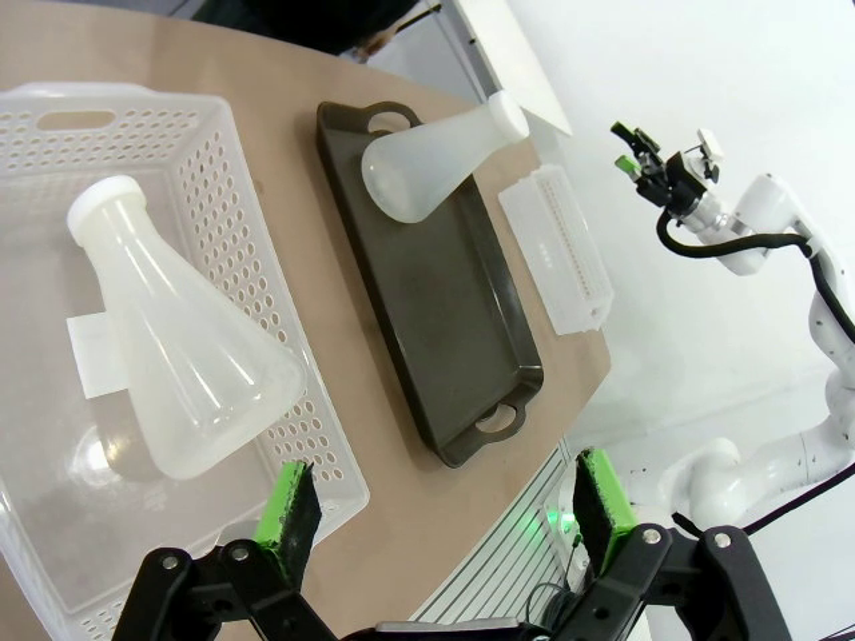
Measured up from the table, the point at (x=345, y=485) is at 62 millimetres.
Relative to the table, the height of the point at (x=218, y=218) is 39 millimetres.
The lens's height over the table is 302 millimetres.
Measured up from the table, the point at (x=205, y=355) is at 71 millimetres.
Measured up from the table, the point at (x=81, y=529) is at 0 millimetres.
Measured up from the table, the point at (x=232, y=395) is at 80 millimetres.
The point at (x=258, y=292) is 54 millimetres above the table.
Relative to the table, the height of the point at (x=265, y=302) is 57 millimetres.
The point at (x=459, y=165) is 104 millimetres above the table.
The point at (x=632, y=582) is 272 millimetres above the table.
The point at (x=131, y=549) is 0 millimetres above the table.
